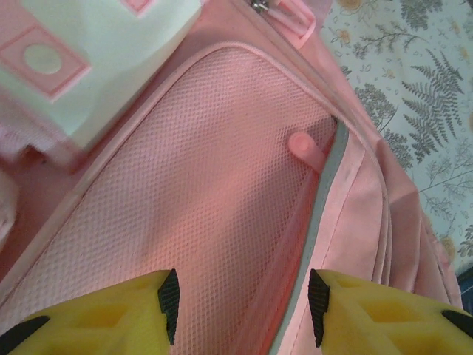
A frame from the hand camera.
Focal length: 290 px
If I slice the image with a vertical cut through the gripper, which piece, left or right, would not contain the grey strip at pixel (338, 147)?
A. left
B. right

A. left

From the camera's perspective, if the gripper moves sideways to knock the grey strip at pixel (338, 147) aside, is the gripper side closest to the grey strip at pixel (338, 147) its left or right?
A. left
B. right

B. right

